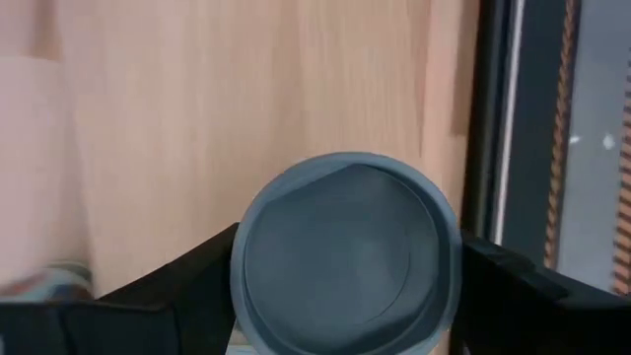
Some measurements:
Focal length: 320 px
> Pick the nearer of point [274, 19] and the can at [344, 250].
It looks like the can at [344, 250] is nearer.
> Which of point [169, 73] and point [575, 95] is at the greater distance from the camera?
Point [575, 95] is farther.
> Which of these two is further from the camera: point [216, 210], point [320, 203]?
I think point [216, 210].
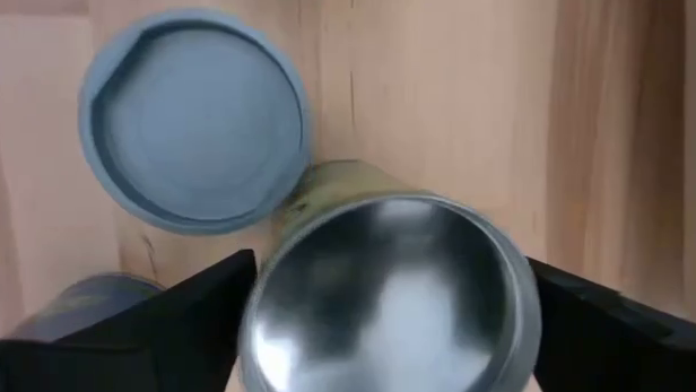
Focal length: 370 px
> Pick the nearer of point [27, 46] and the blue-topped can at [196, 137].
It looks like the blue-topped can at [196, 137] is nearer.
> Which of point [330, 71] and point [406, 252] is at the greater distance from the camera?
Point [330, 71] is farther.
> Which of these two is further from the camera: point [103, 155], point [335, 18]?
I think point [335, 18].
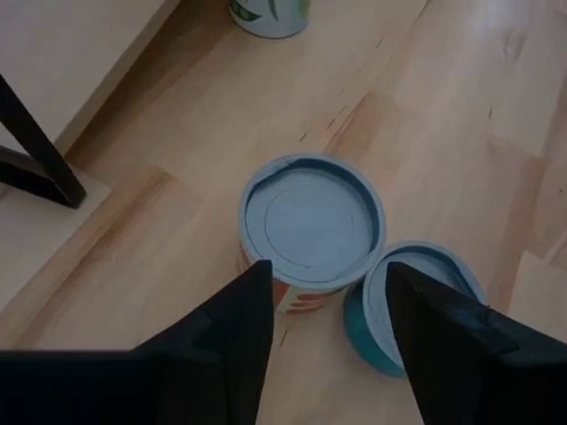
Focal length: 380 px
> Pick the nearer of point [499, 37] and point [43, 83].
It looks like point [43, 83] is nearer.
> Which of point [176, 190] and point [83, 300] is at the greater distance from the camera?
Point [176, 190] is farther.
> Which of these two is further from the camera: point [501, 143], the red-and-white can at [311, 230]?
I think point [501, 143].
